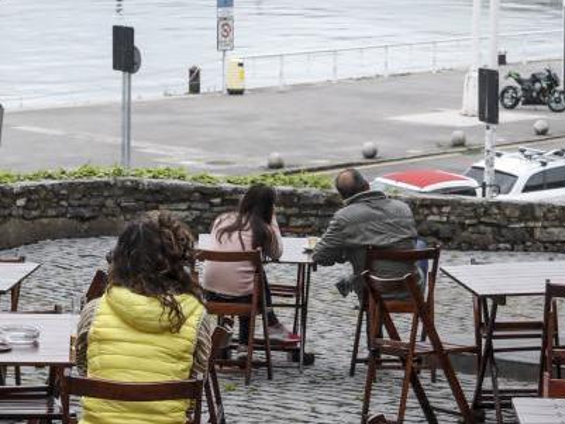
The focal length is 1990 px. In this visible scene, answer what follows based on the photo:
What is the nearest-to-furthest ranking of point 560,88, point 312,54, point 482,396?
1. point 482,396
2. point 560,88
3. point 312,54

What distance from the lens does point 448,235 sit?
18.8m

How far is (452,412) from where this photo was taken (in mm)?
11326

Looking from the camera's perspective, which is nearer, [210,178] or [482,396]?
[482,396]

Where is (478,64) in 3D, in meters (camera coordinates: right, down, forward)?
(4.09, -3.09, 41.42)

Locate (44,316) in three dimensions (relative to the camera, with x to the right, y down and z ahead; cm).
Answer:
(-108, 47, 903)

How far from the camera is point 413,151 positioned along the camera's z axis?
33.1 m

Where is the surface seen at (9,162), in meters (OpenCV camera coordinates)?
(-4.22, -0.76, 30.66)

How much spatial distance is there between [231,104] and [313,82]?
530 centimetres

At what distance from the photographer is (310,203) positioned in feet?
61.8

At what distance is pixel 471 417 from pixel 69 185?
8238 millimetres

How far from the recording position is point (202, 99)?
40310 mm

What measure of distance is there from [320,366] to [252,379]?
74cm

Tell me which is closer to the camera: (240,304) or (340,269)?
(240,304)

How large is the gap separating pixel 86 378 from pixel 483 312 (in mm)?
5166

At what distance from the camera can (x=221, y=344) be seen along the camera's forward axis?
838 centimetres

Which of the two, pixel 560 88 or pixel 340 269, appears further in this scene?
pixel 560 88

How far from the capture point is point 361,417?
11.1 metres

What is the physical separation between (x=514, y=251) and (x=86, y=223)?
401cm

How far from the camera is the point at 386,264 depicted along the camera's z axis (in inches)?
461

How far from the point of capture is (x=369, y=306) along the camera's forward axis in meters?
11.6

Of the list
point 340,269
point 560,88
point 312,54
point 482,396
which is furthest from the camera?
point 312,54

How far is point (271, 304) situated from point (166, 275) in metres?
5.07
